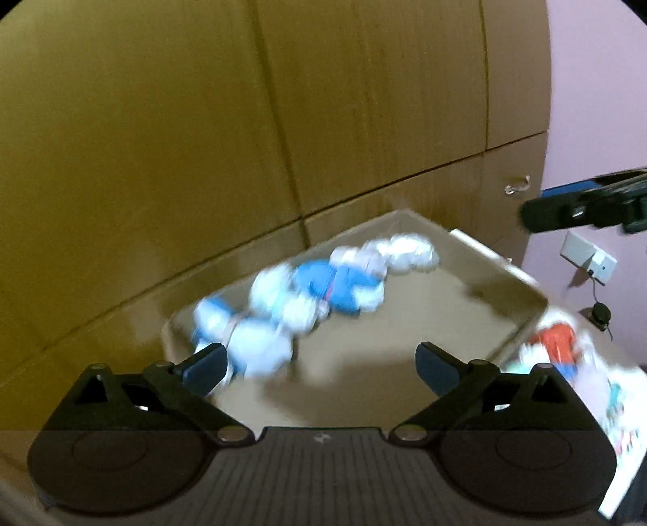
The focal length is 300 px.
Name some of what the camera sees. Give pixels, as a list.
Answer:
- white wall socket [588, 257]
- pink wall [595, 100]

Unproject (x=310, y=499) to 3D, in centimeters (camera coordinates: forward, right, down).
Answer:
(4.1, -0.3, 3.9)

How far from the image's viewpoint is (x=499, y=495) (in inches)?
1.44

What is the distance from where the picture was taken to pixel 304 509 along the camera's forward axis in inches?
1.52

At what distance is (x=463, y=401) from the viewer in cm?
7.1

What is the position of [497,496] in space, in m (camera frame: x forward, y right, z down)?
(0.036, 0.031, 0.041)

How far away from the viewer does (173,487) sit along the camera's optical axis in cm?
4.0

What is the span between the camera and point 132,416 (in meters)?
0.058

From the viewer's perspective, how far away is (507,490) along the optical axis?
3.7 cm

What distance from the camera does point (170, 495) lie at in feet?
0.125

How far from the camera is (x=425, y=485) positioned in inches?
1.69
